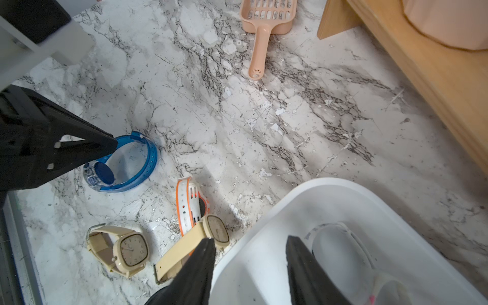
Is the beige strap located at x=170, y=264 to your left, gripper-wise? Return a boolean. True
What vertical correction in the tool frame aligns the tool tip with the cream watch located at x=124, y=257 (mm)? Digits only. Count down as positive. +74
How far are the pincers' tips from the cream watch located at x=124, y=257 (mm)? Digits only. 147
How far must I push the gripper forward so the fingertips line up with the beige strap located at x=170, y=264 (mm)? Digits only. 36
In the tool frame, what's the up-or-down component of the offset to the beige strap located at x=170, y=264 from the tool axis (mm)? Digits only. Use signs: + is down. +72
